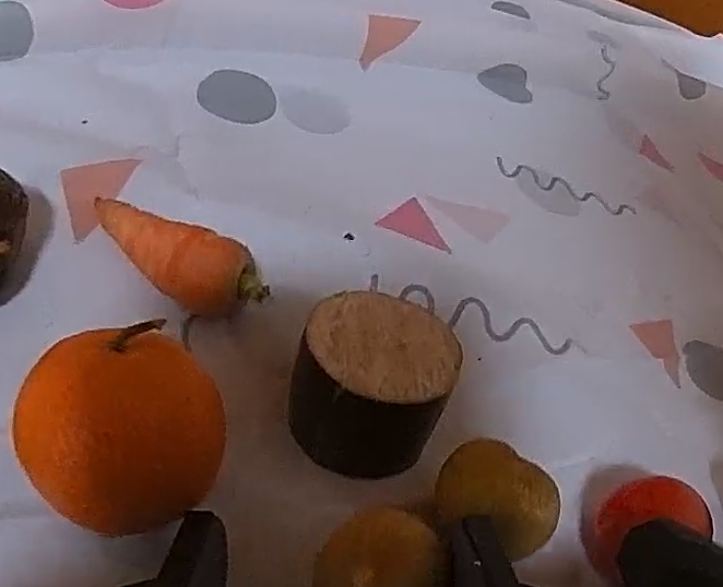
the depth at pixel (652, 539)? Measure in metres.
About 0.125 m from the camera.
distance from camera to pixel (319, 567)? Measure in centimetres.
It's about 11.4 cm away.
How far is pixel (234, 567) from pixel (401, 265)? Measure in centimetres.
I get 11.0 cm.
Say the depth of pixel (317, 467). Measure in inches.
5.7 in or so.
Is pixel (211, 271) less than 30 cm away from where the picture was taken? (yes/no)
yes
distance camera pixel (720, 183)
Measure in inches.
Roughly 13.7 in from the viewpoint.
